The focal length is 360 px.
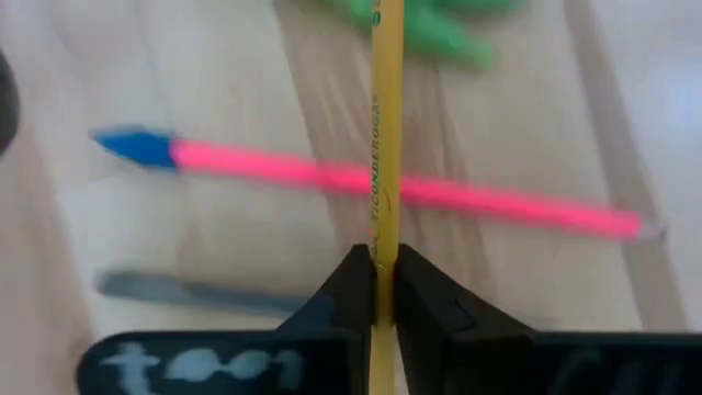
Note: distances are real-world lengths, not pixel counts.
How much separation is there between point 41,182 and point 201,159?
0.058m

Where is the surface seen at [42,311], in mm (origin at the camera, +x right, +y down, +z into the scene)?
(-108, 38, 122)

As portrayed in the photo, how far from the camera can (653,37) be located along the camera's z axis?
0.118 meters

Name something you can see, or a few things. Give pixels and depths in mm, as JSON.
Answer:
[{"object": "yellow pencil", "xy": [384, 132], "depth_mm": 84}]

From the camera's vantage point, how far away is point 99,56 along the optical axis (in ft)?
0.393

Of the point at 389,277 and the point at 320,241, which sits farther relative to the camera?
the point at 320,241

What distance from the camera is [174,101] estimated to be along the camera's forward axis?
4.72 inches

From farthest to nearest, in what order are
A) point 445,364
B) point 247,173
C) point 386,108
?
point 247,173
point 386,108
point 445,364

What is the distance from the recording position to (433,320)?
0.064 m

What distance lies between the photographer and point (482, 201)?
0.117 metres

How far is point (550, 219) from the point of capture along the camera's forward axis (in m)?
0.117

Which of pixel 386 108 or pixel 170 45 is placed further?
pixel 170 45

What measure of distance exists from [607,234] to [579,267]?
0.014m

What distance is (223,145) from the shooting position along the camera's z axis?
120 mm

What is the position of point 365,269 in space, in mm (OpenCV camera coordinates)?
(3, 16, 86)

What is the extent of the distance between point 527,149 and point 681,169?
0.053 metres

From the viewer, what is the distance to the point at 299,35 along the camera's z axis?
11.9 centimetres
